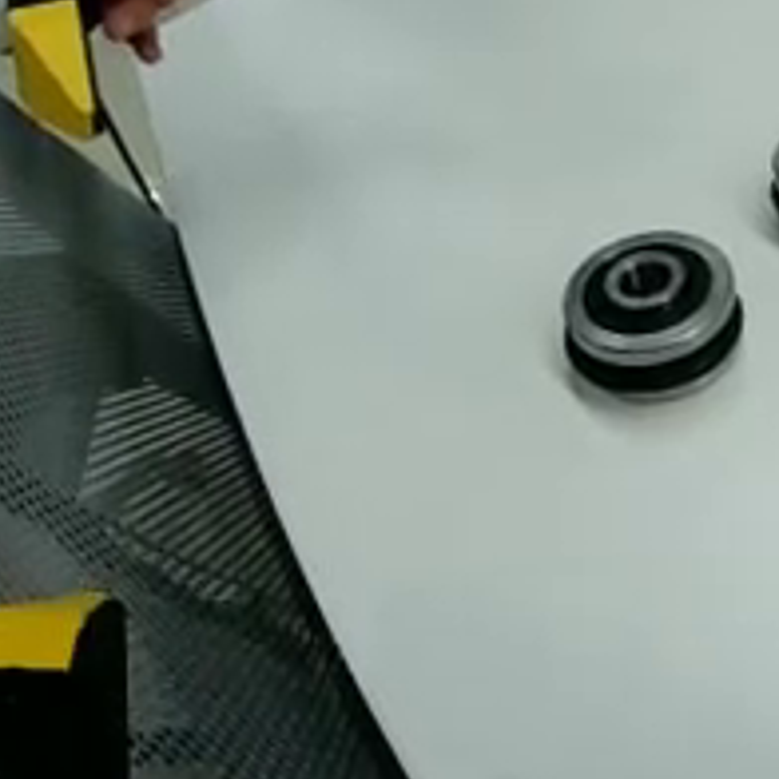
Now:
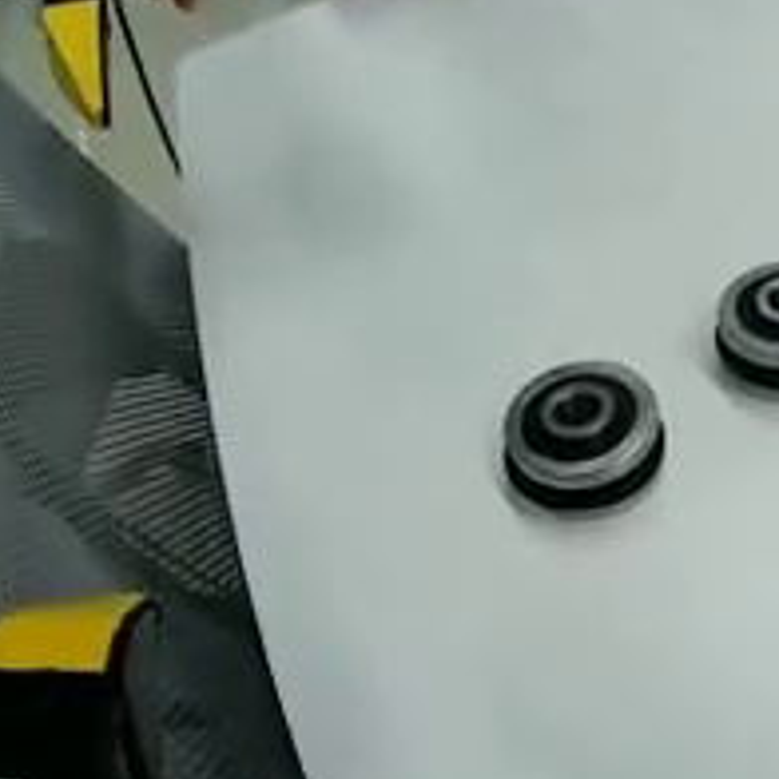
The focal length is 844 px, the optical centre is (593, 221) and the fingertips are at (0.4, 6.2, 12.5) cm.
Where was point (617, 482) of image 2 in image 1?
[694, 354]
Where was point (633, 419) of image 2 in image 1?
[707, 285]
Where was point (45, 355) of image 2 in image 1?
[32, 377]
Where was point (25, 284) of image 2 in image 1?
[5, 306]
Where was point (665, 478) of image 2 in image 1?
[745, 348]
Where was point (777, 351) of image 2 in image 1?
out of view
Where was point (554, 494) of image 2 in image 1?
[624, 374]
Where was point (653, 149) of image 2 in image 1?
[665, 41]
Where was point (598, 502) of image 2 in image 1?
[672, 381]
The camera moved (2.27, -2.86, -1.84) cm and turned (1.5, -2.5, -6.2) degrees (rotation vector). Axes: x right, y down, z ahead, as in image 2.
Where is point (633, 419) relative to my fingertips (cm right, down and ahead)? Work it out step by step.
Match in image 1: (707, 285)
Lens distortion: small
Without the rotation = (707, 285) rotated by (-1.5, 2.5, 6.2) degrees = (736, 322)
Disparity in x = 736 − 633 = 103 px
Pixels from centre = 736 − 593 = 143 px
Depth = (focal length × move right − pixels from centre × move ahead) / disparity = (844 × 2.27 − 143 × (-1.84)) / 103 = (1915.88 − (-263.12)) / 103 = 2179 / 103 = 21.2 cm
Right of the camera = (x − centre x) × depth / focal length = (633 − 593) × 21.2 / 844 = 1.0 cm
Down from the camera = (y − centre y) × depth / focal length = (419 − 221) × 21.2 / 844 = 5.0 cm
Offset = (right, down, depth) − fingertips = (1.0, 5.0, 21.2) − (0.4, 6.2, 12.5) = (0.6, -1.2, 8.7) cm
Between the fingers? no
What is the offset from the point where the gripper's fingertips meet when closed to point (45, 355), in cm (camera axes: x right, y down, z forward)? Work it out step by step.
Match in image 1: (32, 377)
Lens distortion: too large to triangulate
Depth by eye ≈ 25.9 cm
Right of the camera ≈ -20.1 cm
Down from the camera ≈ 4.9 cm
Offset = (right, down, depth) − fingertips = (-20.1, 4.9, 25.9) − (0.4, 6.2, 12.5) = (-20.5, -1.3, 13.4) cm
Between the fingers? no
